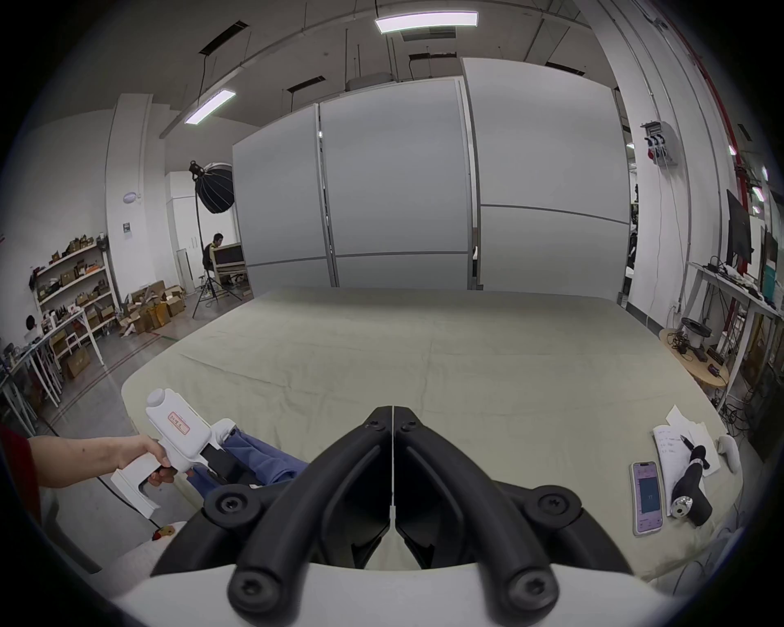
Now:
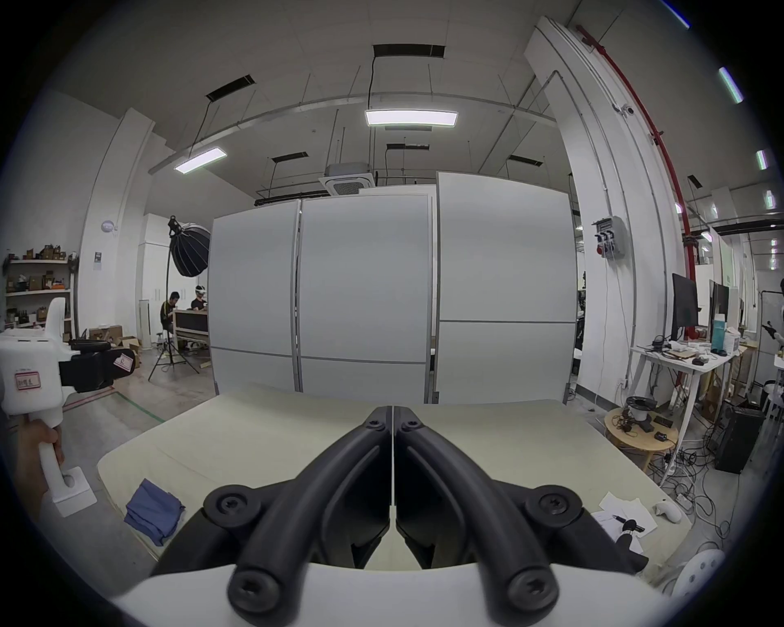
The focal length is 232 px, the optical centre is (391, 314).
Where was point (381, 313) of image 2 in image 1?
[417, 200]
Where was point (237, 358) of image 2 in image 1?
[273, 271]
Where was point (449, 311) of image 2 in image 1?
[492, 196]
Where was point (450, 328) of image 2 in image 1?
[493, 215]
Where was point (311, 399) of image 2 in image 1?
[347, 292]
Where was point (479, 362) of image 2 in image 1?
[526, 254]
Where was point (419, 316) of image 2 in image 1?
[458, 202]
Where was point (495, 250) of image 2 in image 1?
[536, 133]
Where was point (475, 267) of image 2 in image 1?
[516, 150]
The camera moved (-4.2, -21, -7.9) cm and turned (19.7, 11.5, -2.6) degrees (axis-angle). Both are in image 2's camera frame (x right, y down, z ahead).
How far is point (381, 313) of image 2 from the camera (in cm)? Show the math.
In image 1: (417, 200)
Lens distortion: too large to triangulate
Estimated depth ≈ 160.7 cm
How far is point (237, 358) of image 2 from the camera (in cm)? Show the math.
In image 1: (273, 271)
Lens distortion: too large to triangulate
Estimated depth ≈ 170.6 cm
